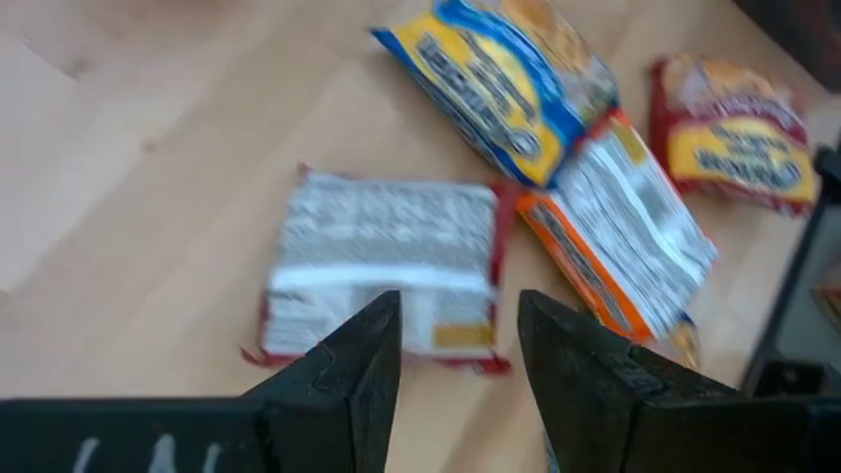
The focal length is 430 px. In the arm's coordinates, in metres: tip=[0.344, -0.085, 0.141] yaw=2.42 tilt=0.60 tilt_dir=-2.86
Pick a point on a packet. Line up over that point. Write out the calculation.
Packet: at (728, 129)
Where the gripper would land: (356, 308)
Error right in the image ≈ 0.258 m
Error up in the image ≈ 0.126 m
Image right, in the arm's axes = (cos(yaw), sin(yaw)) = (cos(2.42), sin(2.42)) = (-0.751, 0.661)
Image up, in the arm's axes = (-sin(yaw), cos(yaw)) = (-0.661, -0.751)
Move = error right × image right + error up × image up = 0.258 × (-0.751, 0.661) + 0.126 × (-0.661, -0.751) = (-0.277, 0.076) m
Target = tip + move = (0.344, -0.085) + (-0.277, 0.076) = (0.067, -0.009) m
Distance to move = √((-0.277)² + 0.076²) = 0.287 m
Lined up to begin with (within 0.02 m)? 0.287 ≥ 0.02, so no
